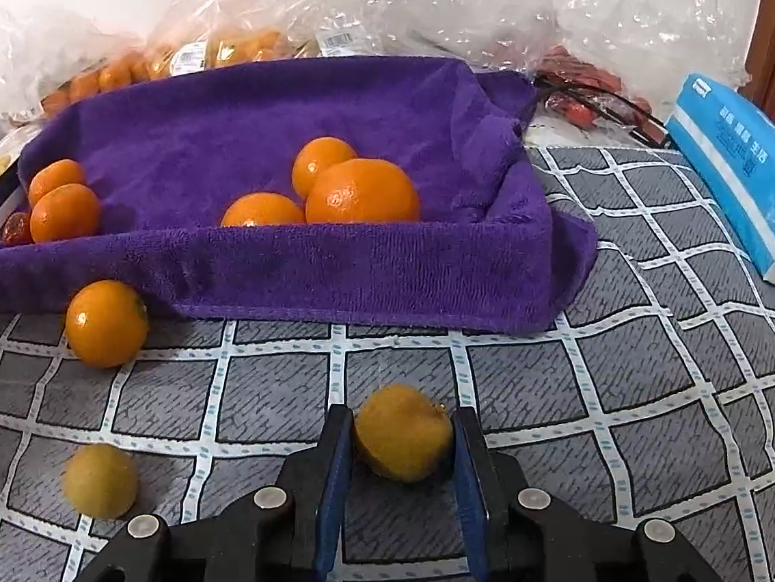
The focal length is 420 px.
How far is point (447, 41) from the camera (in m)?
0.283
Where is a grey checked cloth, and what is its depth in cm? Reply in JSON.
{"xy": [694, 394], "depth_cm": 11.9}
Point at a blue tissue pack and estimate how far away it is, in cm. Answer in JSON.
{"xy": [732, 156], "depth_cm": 18.4}
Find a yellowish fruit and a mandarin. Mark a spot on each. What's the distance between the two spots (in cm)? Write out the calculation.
Yellowish fruit: pixel (405, 433), depth ≈ 10.4 cm
Mandarin: pixel (359, 190), depth ≈ 14.1 cm
Difference across the image ≈ 7.5 cm
Depth difference = 14.1 - 10.4 = 3.7 cm
Straight-line distance = √(difference across the image² + depth difference²) = √(7.5² + 3.7²) = 8.4 cm
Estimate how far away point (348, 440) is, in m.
0.104
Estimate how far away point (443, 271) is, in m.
0.137
